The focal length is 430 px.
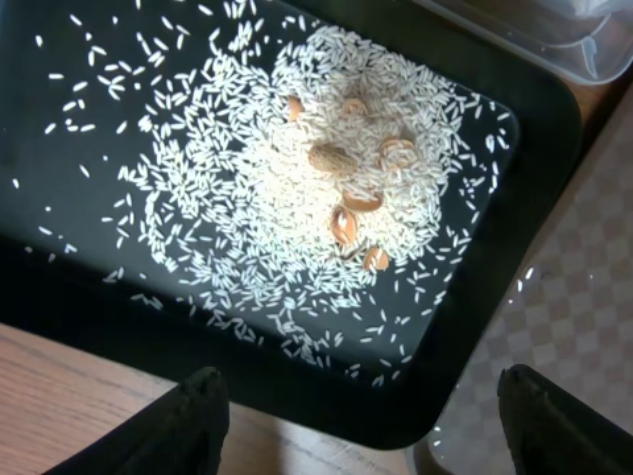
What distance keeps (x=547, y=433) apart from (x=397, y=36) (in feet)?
0.57

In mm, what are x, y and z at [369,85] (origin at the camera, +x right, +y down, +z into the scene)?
(26, -72, 201)

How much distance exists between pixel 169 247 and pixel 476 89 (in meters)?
0.17

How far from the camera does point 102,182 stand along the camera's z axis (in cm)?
22.1

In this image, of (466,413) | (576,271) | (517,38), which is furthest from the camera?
(466,413)

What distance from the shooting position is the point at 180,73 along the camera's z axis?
0.679 feet

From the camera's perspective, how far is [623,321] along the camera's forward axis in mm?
223

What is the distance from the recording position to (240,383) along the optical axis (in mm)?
214

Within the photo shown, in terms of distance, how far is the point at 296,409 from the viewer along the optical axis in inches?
8.17

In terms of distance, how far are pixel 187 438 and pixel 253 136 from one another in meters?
0.16

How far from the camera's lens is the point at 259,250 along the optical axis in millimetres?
224

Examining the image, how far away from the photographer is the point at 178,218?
0.731 feet

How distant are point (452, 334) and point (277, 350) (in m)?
0.09

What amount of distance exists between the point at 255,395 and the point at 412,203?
4.74 inches

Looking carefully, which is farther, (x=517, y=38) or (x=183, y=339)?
(x=183, y=339)

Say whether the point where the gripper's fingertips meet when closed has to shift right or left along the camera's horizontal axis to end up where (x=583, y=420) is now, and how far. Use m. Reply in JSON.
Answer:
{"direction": "right", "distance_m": 0.033}

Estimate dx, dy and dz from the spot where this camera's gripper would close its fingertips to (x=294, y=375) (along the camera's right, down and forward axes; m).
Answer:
(-0.020, 0.040, 0.137)

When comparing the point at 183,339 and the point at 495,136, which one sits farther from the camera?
the point at 183,339

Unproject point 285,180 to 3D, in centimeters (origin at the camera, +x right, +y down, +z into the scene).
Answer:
(-1.5, -2.8, 21.3)

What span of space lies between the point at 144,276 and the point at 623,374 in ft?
0.89

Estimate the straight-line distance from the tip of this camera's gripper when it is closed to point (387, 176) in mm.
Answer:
131

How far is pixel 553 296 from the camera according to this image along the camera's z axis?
0.727 ft

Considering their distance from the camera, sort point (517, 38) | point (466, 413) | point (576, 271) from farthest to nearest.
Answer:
point (466, 413) > point (576, 271) > point (517, 38)

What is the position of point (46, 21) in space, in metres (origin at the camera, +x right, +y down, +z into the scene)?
(-0.121, -0.098, 0.206)

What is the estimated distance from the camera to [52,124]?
0.709ft

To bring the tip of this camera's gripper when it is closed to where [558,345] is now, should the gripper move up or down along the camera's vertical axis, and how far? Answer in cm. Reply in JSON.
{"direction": "down", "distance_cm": 2.7}

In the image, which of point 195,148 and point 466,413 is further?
point 466,413
